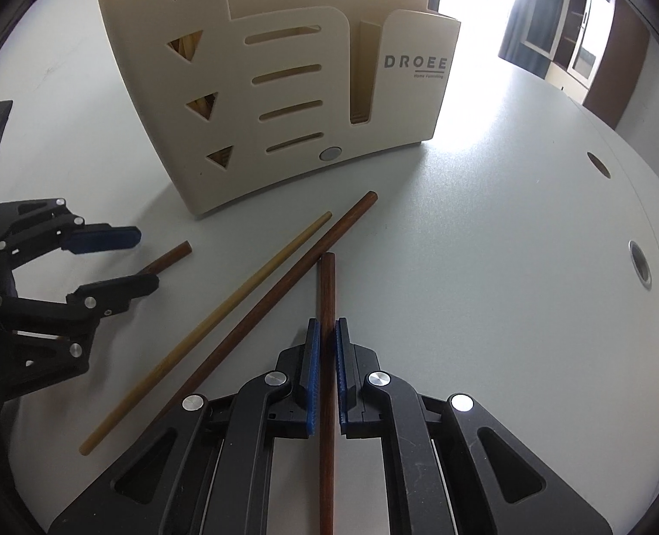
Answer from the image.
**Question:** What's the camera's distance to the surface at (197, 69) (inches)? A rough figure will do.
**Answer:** Maybe 3 in.

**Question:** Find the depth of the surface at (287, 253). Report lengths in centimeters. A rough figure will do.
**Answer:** Approximately 16 cm.

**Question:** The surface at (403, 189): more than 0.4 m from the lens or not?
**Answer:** No.

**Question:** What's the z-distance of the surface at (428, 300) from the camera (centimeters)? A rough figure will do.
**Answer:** The depth is 15 cm.

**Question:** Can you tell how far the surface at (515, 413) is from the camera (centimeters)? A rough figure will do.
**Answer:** Depth: 11 cm.

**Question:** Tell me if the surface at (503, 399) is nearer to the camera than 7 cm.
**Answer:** No.

